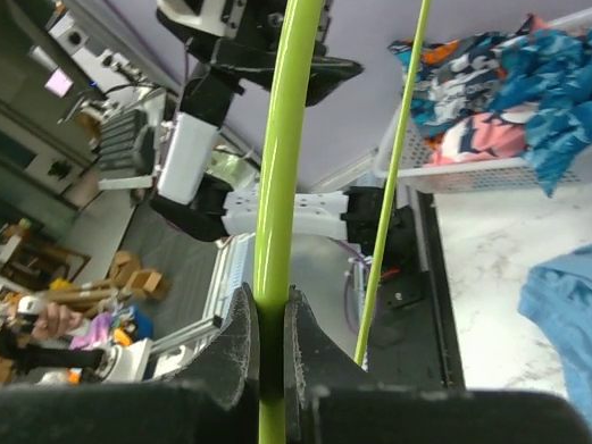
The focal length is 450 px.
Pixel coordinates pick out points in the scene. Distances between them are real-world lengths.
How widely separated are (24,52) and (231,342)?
5.764 meters

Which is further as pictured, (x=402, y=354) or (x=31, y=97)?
(x=31, y=97)

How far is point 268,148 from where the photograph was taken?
0.412 feet

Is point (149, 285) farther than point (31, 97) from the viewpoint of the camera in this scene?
No

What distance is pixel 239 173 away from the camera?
1.014m

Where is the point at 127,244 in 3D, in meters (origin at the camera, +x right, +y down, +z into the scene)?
(-1.625, 0.220, 4.229)

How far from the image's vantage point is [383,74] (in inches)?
33.62

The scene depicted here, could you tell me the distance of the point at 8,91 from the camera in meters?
4.621

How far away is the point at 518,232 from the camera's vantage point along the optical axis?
0.628 metres

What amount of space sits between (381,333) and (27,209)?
4993 mm

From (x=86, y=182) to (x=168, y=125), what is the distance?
4773mm

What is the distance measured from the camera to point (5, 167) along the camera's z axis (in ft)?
15.029

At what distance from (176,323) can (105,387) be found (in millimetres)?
2760

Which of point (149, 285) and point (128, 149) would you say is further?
point (149, 285)

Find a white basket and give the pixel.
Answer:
[489, 172]

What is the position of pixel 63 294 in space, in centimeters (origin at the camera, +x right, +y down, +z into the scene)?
(-199.2, 62.1, 369.5)

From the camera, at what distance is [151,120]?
35.72 inches

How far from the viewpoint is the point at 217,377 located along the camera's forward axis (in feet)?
0.250
